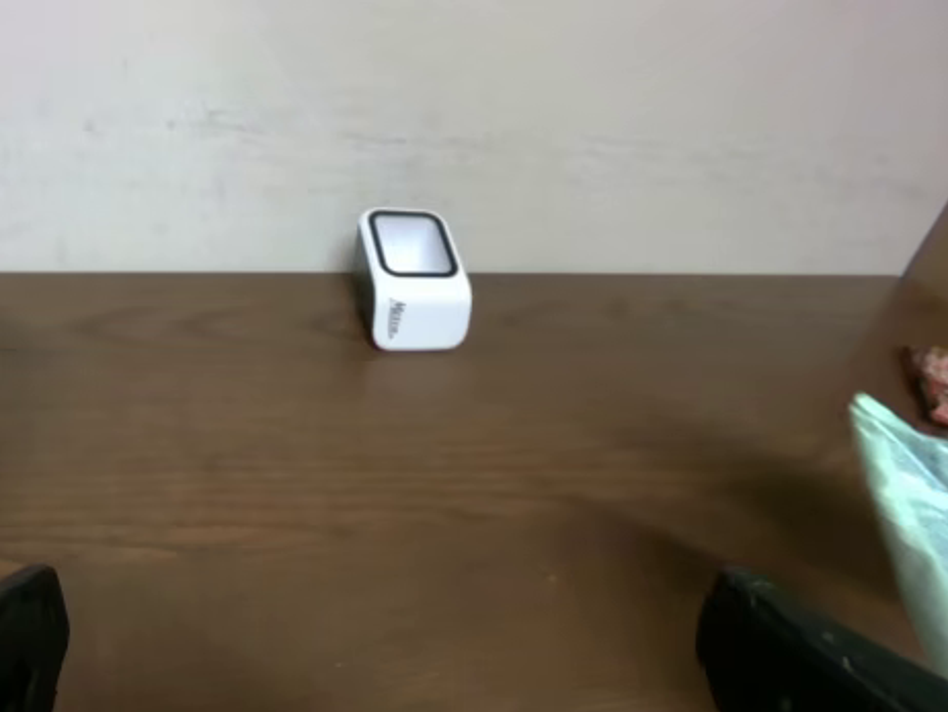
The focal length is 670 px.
how much further does the gripper need to advance to be level with the green packet seen at (944, 481) 0.130 m
teleop check: sideways distance from claw to the green packet seen at (944, 481)? 0.210 m right
